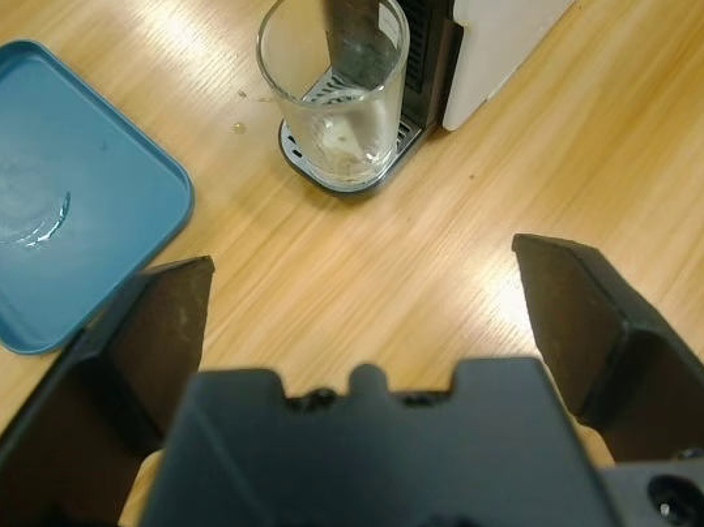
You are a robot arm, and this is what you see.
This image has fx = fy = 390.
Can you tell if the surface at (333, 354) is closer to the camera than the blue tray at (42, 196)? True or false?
true
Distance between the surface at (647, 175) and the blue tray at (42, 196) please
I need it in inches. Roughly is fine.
18 inches or so.
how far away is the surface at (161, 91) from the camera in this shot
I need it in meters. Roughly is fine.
It's about 0.32 meters away.
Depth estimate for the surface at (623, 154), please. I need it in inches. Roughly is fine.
Depth: 11 inches.
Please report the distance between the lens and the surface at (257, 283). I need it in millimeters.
Roughly 274 millimeters from the viewpoint.
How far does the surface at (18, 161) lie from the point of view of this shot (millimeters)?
Around 310 millimeters.
